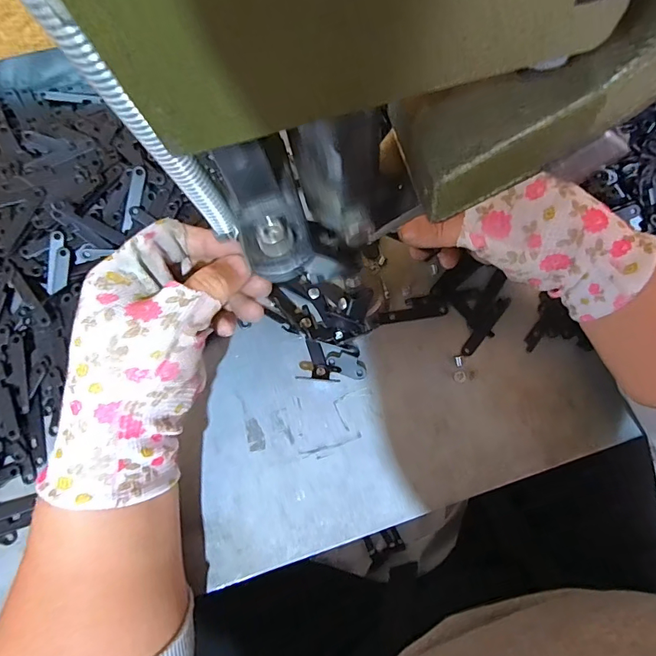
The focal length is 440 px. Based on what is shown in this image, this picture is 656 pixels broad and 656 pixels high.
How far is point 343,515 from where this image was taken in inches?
11.12

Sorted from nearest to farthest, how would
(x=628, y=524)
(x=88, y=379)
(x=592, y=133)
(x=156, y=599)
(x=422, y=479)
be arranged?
(x=592, y=133), (x=88, y=379), (x=156, y=599), (x=422, y=479), (x=628, y=524)

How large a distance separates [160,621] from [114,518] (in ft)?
0.20

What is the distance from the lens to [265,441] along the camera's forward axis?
301 millimetres

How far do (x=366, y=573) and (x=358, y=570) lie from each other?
0.037ft

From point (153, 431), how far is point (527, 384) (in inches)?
9.13

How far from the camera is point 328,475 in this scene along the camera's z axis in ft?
0.95

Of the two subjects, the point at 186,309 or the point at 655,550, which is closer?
the point at 186,309

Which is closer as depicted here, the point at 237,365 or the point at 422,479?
the point at 422,479

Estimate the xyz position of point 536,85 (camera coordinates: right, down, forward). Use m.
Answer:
(0.057, -0.066, 0.110)

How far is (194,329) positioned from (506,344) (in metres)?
0.21

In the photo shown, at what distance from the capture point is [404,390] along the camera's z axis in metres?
0.30

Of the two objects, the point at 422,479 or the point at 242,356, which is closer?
the point at 422,479

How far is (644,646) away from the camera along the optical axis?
22.2 centimetres

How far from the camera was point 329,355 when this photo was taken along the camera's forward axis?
308 mm

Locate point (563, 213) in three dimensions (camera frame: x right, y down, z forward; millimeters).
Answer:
(120, -58, 207)

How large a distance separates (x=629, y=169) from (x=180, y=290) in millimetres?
317

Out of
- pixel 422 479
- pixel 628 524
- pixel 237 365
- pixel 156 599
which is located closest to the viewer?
pixel 156 599

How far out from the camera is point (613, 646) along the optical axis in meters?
0.23

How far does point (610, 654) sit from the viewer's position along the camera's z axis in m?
0.23

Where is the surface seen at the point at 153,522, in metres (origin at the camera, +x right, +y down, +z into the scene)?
(-0.087, 0.100, 0.241)

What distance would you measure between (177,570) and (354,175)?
22.9 cm

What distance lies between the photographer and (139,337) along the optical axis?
21.6 centimetres
